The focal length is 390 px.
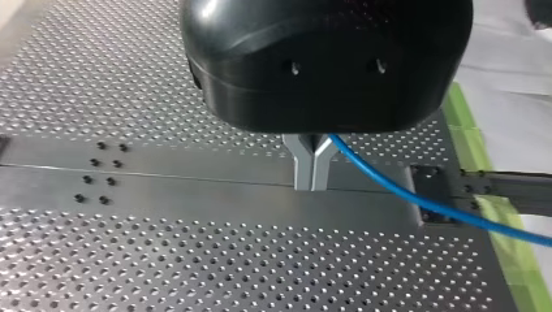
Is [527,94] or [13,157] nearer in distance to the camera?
[13,157]

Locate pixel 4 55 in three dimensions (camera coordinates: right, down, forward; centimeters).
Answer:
(-46.9, -19.2, 67.1)

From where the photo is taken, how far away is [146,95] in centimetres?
64.1

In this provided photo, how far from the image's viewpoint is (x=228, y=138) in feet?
1.967

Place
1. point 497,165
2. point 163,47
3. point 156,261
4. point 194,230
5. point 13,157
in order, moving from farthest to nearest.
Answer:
point 163,47, point 497,165, point 13,157, point 194,230, point 156,261

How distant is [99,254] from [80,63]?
375mm

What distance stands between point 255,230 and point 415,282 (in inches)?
8.11

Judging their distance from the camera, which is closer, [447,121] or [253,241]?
[253,241]

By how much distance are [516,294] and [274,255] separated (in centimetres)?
29.9

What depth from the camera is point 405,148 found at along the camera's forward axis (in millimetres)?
622

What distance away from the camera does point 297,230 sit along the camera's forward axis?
0.511 m

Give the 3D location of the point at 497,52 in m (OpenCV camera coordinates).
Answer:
(0.459, -0.245, 0.838)

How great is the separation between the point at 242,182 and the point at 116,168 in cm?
17.4

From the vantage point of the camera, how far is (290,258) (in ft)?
1.604

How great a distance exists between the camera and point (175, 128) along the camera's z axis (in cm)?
60.3

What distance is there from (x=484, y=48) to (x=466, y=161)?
36.0cm

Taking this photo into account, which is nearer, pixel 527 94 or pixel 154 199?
pixel 154 199

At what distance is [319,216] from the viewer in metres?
0.528

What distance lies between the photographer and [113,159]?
554mm

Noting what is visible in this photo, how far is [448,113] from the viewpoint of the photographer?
2.249 ft

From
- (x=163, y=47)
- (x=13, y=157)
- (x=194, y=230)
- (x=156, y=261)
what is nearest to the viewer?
(x=156, y=261)

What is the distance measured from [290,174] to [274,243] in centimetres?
11.3

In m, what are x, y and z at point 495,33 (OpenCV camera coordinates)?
(0.482, -0.304, 0.891)
